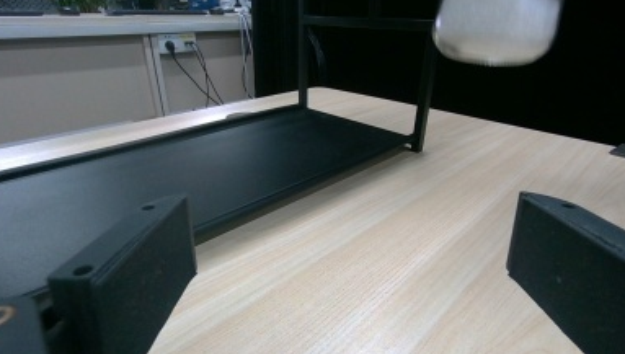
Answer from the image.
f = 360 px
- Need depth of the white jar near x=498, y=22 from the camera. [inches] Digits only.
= 7.4
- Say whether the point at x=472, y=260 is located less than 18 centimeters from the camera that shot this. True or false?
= false
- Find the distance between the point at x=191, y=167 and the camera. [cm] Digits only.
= 36.6
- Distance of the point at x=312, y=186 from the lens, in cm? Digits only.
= 32.4
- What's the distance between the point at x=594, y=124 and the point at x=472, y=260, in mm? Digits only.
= 725
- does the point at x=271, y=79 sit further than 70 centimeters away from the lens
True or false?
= true
